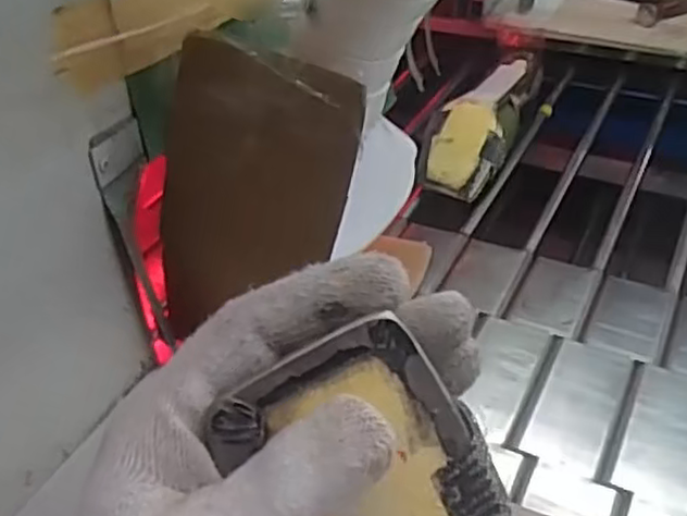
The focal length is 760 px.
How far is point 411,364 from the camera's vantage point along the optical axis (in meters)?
0.223

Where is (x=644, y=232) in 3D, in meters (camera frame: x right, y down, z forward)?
(0.419, -0.036, 1.073)

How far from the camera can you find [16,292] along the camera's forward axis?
40.9 cm

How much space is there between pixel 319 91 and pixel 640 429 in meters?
0.346

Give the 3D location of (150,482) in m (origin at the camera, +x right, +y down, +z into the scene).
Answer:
(-0.054, 0.063, 0.209)

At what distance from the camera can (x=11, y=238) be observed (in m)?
0.397

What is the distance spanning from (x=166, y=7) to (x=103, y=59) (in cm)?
5.5

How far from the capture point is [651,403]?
57.7 cm

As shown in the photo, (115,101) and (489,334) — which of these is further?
(489,334)

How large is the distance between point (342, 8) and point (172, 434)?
0.948 feet

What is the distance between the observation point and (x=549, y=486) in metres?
0.524

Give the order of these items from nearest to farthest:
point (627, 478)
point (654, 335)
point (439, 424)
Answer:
point (439, 424) < point (627, 478) < point (654, 335)

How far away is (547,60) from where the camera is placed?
3.489 ft

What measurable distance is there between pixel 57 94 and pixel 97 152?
4.5cm

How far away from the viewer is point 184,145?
0.472 meters

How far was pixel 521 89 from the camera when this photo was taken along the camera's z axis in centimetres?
85.3

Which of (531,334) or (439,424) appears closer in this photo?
(439,424)

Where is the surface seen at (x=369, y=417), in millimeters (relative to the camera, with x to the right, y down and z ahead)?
(7, 43, 204)

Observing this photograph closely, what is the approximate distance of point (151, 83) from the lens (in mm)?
457

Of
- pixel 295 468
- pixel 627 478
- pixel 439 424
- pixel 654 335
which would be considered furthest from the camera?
pixel 654 335

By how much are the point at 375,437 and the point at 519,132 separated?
0.695m

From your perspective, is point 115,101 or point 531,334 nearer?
point 115,101

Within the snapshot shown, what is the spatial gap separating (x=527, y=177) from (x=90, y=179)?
0.791 m
